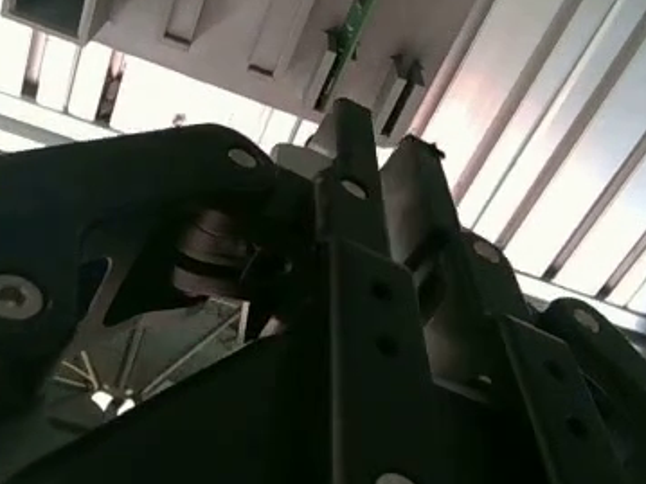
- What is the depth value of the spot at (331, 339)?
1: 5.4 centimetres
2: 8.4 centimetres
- 2
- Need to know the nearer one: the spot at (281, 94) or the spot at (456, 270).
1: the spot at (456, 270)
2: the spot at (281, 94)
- 1
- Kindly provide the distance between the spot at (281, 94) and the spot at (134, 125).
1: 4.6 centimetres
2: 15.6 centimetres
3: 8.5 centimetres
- 3
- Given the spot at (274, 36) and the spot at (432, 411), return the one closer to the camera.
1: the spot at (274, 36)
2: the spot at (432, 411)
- 2
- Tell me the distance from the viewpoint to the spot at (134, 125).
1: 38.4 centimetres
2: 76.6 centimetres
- 1
